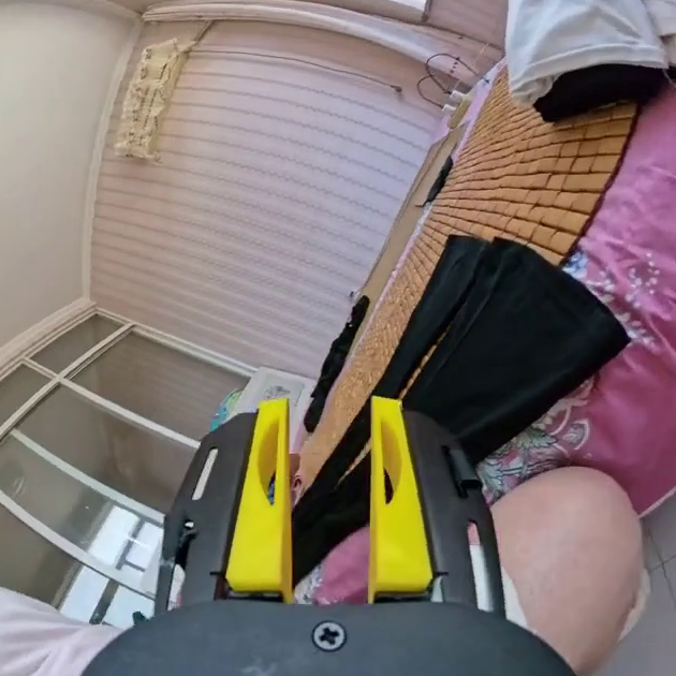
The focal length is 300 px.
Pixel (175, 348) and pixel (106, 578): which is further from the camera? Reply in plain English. Pixel (175, 348), by depth.
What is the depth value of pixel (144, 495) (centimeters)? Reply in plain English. Roughly 141 centimetres.
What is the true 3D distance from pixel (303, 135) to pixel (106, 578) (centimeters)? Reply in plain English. Approximately 288 centimetres.
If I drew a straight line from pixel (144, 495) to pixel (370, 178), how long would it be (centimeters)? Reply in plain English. Looks like 245 centimetres.
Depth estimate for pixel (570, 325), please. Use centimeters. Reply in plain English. Its depth is about 20 centimetres.
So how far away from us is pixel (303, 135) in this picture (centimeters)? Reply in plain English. It's roughly 183 centimetres from the lens.
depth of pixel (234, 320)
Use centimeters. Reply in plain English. Roughly 245 centimetres.
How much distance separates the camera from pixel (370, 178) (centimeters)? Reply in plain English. It's 191 centimetres away.
